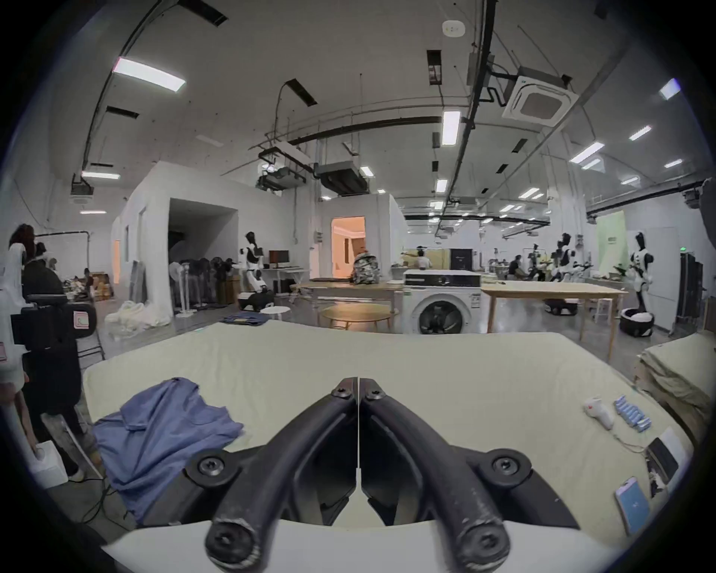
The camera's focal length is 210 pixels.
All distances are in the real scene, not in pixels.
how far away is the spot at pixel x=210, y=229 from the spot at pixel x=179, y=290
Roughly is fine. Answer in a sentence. The Euclidean distance from the spot at pixel x=179, y=290 to the spot at pixel x=210, y=229 measures 2.3 m.
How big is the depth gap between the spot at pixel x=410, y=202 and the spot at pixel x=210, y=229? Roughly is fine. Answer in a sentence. From the viewpoint, the spot at pixel x=410, y=202 is farther than the spot at pixel x=210, y=229 by approximately 3.9 m.
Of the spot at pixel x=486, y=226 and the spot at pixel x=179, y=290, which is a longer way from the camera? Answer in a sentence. From the camera's viewpoint, the farther of the spot at pixel x=486, y=226 and the spot at pixel x=179, y=290 is the spot at pixel x=486, y=226.
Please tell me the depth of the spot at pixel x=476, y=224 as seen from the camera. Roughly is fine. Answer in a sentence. The spot at pixel x=476, y=224 lies at roughly 7.8 m from the camera.
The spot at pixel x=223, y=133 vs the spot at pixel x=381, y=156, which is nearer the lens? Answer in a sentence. Between the spot at pixel x=223, y=133 and the spot at pixel x=381, y=156, the one that comes first in depth is the spot at pixel x=223, y=133.
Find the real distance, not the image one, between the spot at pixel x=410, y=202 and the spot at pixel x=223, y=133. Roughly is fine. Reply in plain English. Straight-line distance, the spot at pixel x=410, y=202 to the spot at pixel x=223, y=133: 8.0 m.
